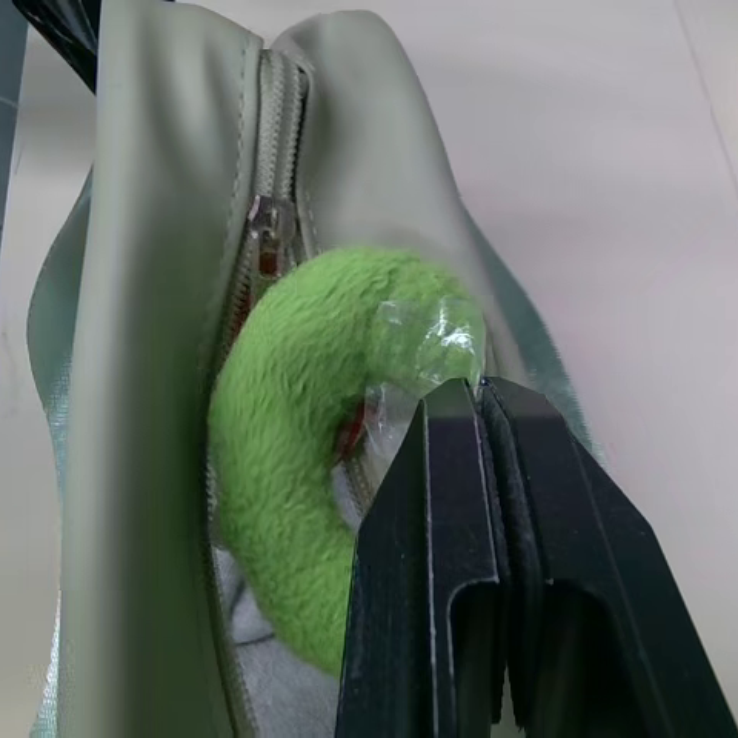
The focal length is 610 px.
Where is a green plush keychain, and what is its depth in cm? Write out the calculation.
Position in the image: (308, 352)
Opposite edges: (250, 584), (406, 253)
Apparent size = √((406 - 250)² + (584 - 253)²) = 366 px
True size ≈ 6.1 cm
Depth = focal length · true size / apparent size = 610 · 6.1 / 366 = 10.2 cm
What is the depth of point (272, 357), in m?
0.099
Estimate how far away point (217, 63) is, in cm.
11.8
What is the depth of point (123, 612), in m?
0.076
